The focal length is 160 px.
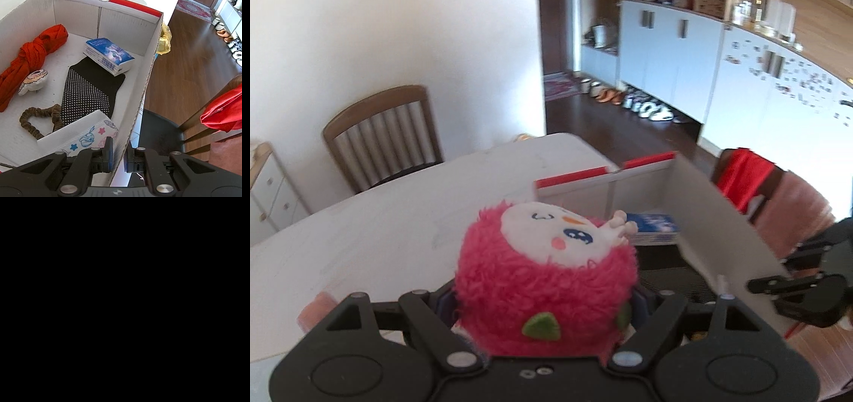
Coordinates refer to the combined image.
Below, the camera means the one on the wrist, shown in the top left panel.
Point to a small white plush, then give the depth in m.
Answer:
(34, 83), 0.207 m

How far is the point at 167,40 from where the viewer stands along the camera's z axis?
3.513ft

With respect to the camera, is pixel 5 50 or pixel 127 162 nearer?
pixel 127 162

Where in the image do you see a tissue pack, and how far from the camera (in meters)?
(84,133), 0.176 meters

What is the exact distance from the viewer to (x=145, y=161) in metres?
0.083

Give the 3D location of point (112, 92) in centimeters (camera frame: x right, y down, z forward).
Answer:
(-1.2, -0.9, 25.2)

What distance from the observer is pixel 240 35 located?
64.65 inches

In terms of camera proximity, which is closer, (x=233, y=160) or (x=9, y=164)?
(x=9, y=164)

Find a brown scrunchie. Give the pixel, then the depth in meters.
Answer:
[40,117], 0.214 meters

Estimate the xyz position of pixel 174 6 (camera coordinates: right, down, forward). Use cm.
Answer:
(41.1, -70.0, 106.1)

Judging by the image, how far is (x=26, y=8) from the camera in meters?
0.197

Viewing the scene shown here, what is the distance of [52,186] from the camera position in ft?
0.198

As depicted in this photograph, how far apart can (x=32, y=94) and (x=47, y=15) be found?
0.500 ft

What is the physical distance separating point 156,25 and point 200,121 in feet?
1.172

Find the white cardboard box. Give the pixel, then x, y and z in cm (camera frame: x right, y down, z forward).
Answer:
(140,95), at (1.8, -0.2, 14.6)

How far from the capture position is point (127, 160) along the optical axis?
95 millimetres

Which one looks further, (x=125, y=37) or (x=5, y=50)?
(x=125, y=37)

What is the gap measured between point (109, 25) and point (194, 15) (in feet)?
7.591

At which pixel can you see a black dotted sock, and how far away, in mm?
(86, 91), 237 mm

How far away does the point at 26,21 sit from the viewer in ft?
0.695

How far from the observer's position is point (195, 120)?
1.672 feet

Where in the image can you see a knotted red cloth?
[29, 58]

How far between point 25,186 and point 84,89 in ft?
0.643
